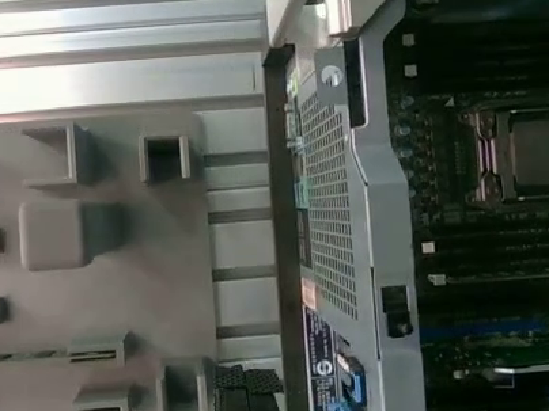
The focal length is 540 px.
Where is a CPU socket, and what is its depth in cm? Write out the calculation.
Position in the image: (537, 151)
Edge pixels: (531, 101), (540, 200)
Apparent span = sqrt((540 - 531)^2 + (200 - 101)^2) = 99 px
Real span ≈ 6.6 cm
Depth = focal length * real span / apparent span = 540 * 6.6 / 99 = 36.0 cm
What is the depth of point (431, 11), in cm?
34.2
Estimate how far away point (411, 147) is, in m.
0.358
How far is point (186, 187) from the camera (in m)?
0.369
